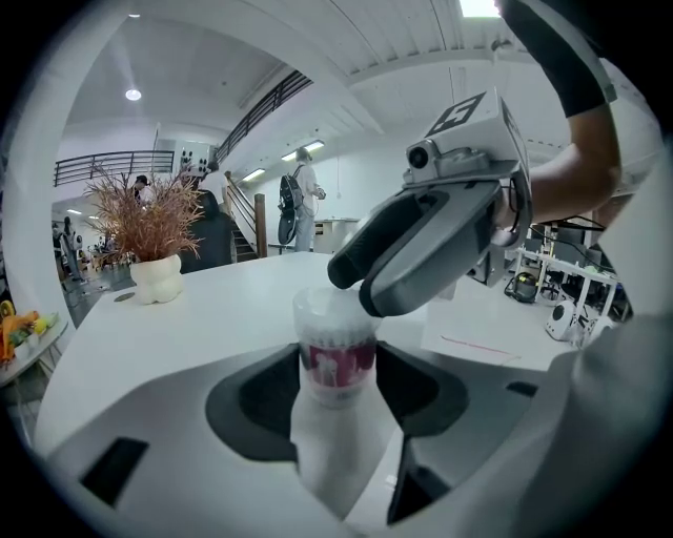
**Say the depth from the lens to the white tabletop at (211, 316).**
0.20 meters

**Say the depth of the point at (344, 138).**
2.70 meters

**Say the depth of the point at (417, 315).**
0.24 meters

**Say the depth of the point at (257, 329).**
0.19 meters

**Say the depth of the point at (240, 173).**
4.13 meters

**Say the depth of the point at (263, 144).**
2.76 meters

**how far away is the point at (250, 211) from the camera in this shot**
3.05 meters

